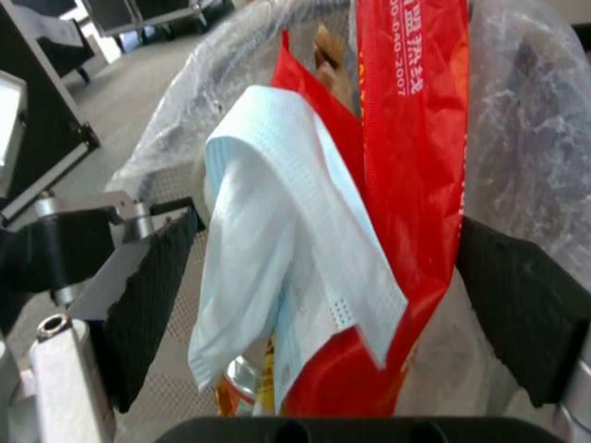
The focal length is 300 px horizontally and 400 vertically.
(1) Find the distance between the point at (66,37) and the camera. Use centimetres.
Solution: 130.0 cm from the camera.
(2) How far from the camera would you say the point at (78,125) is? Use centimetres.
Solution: About 136.1 cm.
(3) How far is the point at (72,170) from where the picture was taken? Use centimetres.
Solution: The depth is 136.1 cm.
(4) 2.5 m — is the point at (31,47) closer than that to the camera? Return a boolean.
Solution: true
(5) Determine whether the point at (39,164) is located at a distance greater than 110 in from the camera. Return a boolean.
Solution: false
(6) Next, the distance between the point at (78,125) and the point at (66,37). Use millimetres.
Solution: It's about 284 mm.
